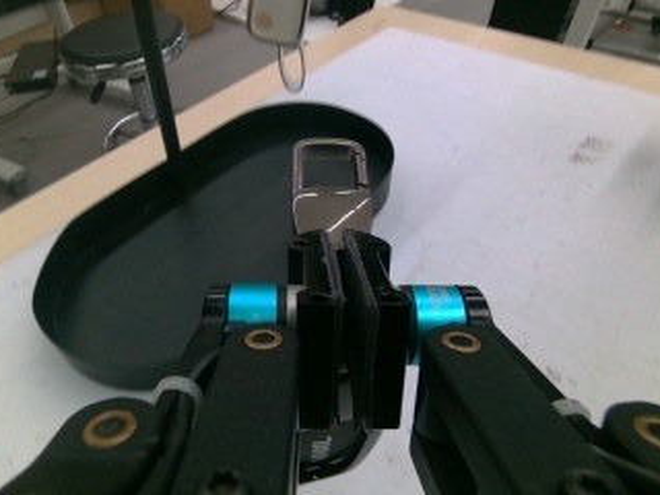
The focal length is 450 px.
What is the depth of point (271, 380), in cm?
6.2
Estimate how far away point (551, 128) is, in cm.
42.7
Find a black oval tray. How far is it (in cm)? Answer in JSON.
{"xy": [192, 232], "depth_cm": 34.1}
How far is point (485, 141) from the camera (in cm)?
41.6
